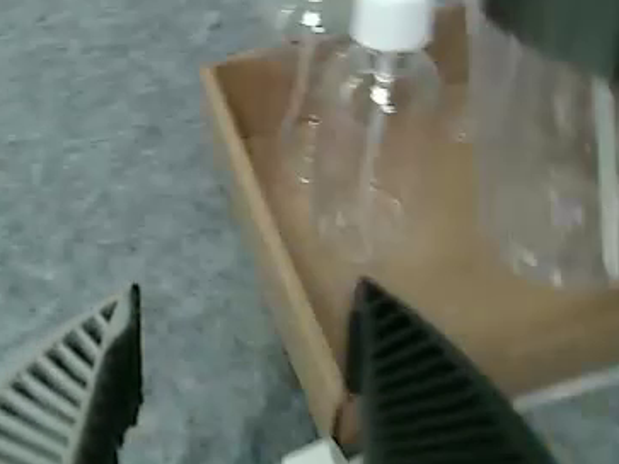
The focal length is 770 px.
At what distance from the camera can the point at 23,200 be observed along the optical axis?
1.172 ft

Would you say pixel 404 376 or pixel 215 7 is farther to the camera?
pixel 215 7

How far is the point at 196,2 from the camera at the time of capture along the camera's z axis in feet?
1.448

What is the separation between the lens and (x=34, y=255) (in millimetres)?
338

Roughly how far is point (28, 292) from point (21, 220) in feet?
0.136

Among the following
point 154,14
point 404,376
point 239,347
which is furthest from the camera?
point 154,14

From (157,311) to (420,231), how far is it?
0.114 metres

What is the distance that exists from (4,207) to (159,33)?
5.45 inches

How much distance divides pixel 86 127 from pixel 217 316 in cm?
13.6

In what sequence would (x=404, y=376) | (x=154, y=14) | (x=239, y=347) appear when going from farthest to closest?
(x=154, y=14)
(x=239, y=347)
(x=404, y=376)

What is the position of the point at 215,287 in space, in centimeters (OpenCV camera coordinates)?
(-4.0, 2.4, 32.5)

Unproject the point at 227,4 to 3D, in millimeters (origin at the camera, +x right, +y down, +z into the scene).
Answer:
(-47, -133, 439)

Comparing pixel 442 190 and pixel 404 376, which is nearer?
pixel 404 376

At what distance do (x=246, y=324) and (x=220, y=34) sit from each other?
186mm

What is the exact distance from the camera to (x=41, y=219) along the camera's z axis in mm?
350

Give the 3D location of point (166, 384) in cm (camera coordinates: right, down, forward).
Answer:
(-5.5, 5.9, 29.7)

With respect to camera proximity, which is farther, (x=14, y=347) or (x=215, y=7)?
(x=215, y=7)

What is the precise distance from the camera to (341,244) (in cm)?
32.5

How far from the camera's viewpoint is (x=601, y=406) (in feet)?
0.903

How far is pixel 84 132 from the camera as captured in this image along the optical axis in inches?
15.05

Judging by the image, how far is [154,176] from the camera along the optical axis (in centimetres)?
36.3

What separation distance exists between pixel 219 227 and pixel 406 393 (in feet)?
0.820

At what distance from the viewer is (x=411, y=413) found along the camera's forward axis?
98 millimetres
